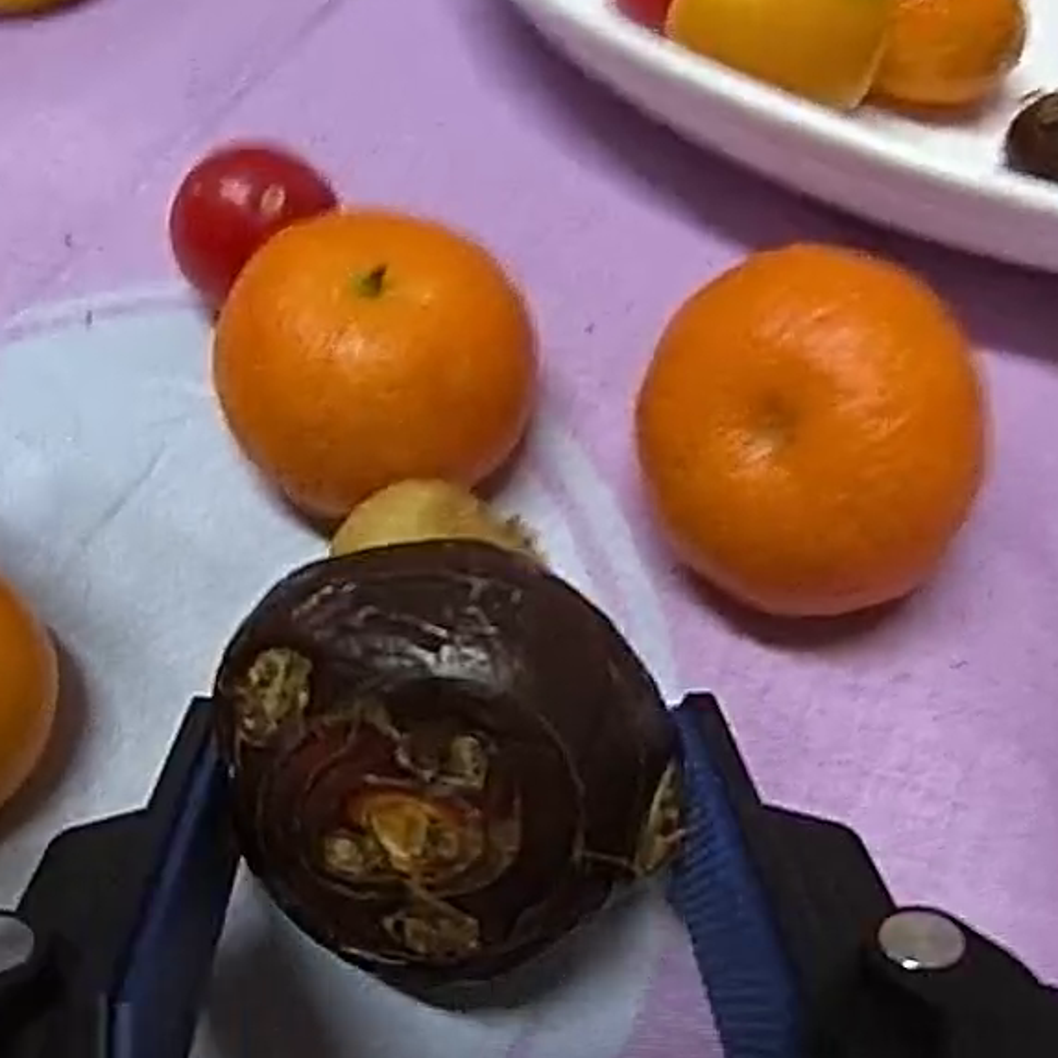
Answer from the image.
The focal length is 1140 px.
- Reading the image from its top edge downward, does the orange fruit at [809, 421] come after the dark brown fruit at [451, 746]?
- no
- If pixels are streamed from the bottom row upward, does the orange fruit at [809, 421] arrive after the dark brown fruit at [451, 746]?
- yes
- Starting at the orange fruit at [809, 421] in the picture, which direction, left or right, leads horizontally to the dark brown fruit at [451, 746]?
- left
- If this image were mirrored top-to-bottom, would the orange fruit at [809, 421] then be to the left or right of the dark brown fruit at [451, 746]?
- right
